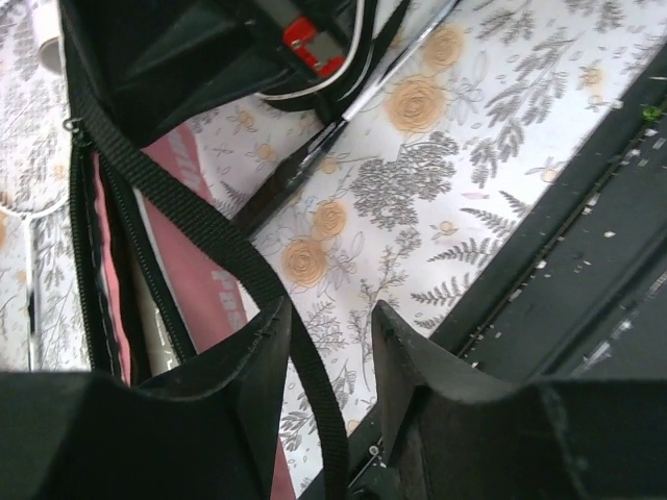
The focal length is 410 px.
For my depth test, please say which of the strap @ 189,209 and the black base rail @ 584,260 is the farther object.
Options: the strap | the black base rail
the black base rail

From this vantage point, how far off is the spot at 323,133?
Options: 17.8 centimetres | 30.2 centimetres | 10.5 centimetres
30.2 centimetres

Which of the spot at 27,259 and the spot at 601,39 is at the front, depth-wise?
Options: the spot at 27,259 | the spot at 601,39
the spot at 601,39

Compared with the spot at 535,334, is the spot at 349,271 closer to the camera?
Options: Yes | No
No

Estimate the camera's range to the spot at 577,50.
Options: 104.2 centimetres | 25.4 centimetres | 12.5 centimetres | 51.5 centimetres
25.4 centimetres

From where this photo was taken, how far away is the spot at 634,363?
Options: 15.8 centimetres | 25.0 centimetres
25.0 centimetres

Find the distance between the strap @ 189,209 and the black base rail @ 584,260.
Options: 13.1 centimetres | 3.9 centimetres | 24.1 centimetres | 7.1 centimetres
24.1 centimetres

